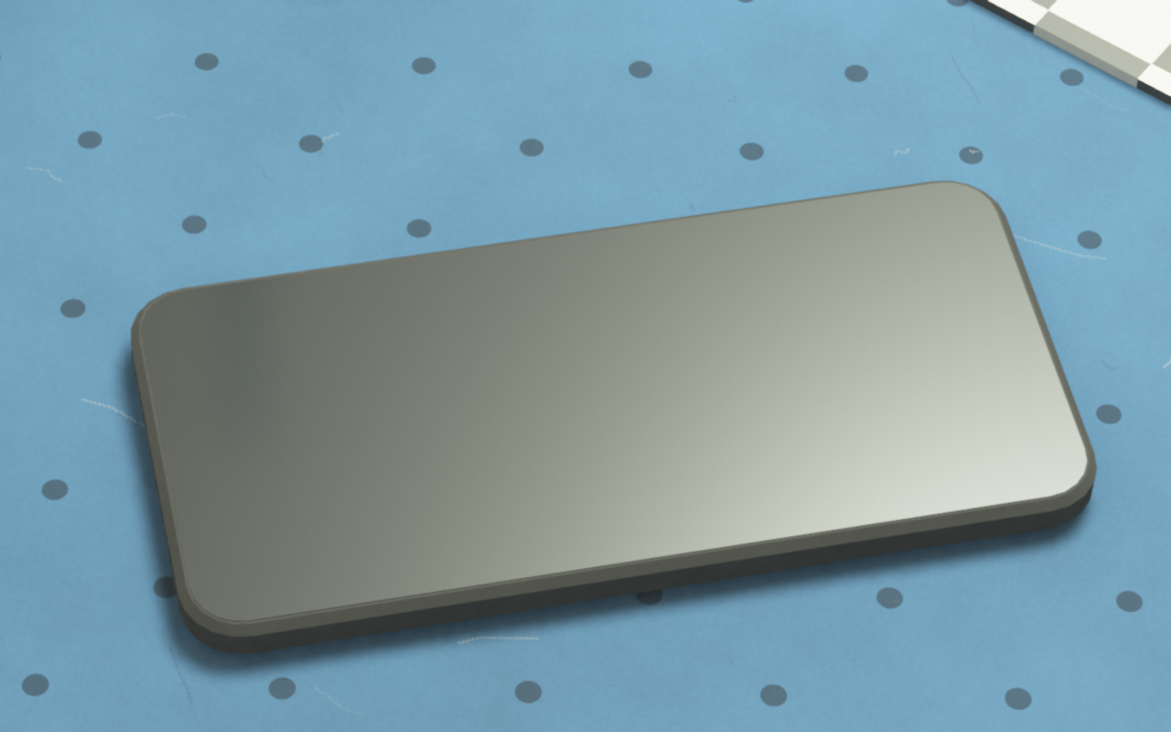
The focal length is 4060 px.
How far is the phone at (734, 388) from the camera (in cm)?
72.1
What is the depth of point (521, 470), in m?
0.70
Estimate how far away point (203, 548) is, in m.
0.69
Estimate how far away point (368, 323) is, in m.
0.72
